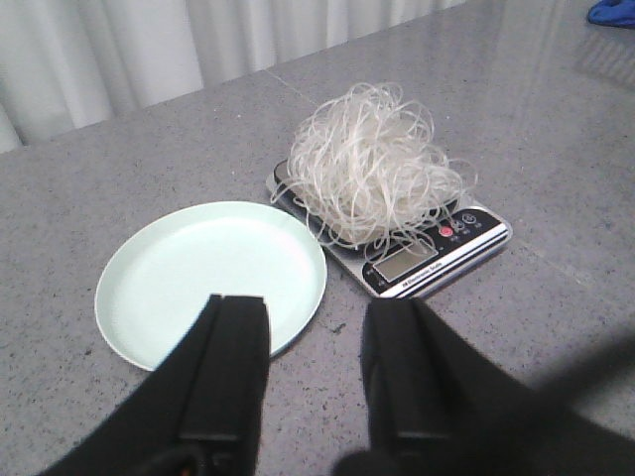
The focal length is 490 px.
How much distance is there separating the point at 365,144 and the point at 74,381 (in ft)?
0.916

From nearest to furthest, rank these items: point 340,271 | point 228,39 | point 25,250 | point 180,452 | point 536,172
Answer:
point 180,452 < point 340,271 < point 25,250 < point 536,172 < point 228,39

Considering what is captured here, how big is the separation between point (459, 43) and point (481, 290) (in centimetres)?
51.3

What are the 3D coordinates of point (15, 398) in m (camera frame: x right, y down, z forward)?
(-0.214, 0.129, 0.347)

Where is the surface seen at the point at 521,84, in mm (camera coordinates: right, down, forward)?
(276, -178, 666)

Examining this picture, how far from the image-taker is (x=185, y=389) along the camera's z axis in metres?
0.079

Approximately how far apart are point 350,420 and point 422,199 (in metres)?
0.178

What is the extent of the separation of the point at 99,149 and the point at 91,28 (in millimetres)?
152

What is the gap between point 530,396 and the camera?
77 millimetres

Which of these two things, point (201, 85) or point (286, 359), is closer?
point (286, 359)

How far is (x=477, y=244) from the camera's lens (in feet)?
1.360

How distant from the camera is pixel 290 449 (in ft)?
1.018

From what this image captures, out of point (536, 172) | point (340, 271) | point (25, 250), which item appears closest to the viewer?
point (340, 271)

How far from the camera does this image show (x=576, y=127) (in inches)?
22.89

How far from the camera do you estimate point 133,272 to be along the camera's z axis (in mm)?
423

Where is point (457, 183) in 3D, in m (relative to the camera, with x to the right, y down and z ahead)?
(0.124, -0.029, 0.433)

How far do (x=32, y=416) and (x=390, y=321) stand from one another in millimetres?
336

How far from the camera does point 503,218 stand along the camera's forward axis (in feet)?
1.424

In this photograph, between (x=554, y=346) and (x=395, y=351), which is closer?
(x=395, y=351)

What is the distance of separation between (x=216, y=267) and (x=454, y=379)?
1.209ft

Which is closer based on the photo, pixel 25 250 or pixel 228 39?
pixel 25 250

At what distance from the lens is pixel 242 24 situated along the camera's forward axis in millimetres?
707

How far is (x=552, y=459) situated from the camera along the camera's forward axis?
62 mm
